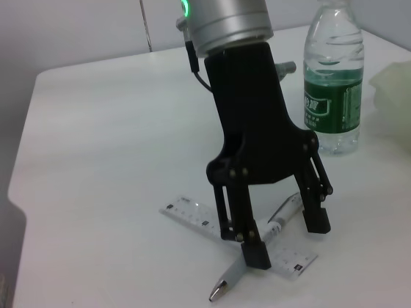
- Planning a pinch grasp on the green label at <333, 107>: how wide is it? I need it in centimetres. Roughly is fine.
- About 6 centimetres, judging by the image.
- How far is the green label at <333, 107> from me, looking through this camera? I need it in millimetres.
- 446 millimetres or so.
